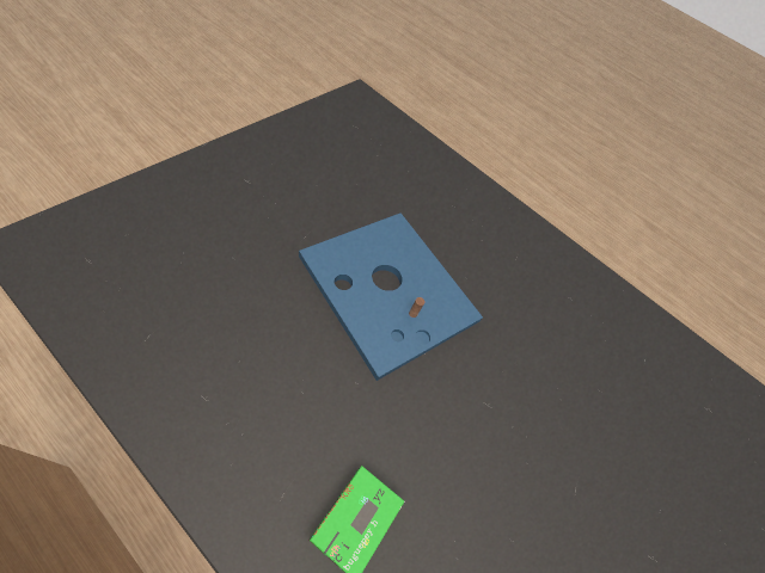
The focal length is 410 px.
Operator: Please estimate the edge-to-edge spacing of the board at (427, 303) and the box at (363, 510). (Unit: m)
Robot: 0.09
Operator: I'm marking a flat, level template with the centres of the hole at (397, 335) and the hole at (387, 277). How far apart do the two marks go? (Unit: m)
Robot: 0.08
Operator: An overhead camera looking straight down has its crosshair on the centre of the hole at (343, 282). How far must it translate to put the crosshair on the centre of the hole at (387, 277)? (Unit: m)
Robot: 0.06
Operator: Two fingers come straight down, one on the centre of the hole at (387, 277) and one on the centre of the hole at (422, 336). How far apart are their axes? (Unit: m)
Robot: 0.09
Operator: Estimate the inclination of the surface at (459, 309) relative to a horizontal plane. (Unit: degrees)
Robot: 0
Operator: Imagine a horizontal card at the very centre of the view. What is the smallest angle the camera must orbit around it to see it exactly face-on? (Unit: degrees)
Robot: 34
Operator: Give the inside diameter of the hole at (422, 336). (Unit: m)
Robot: 0.02
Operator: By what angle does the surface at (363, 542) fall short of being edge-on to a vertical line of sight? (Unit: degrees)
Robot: 90
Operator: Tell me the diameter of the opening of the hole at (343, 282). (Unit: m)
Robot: 0.02
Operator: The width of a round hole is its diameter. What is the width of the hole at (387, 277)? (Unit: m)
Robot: 0.04
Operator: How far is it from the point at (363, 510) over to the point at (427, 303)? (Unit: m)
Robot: 0.24
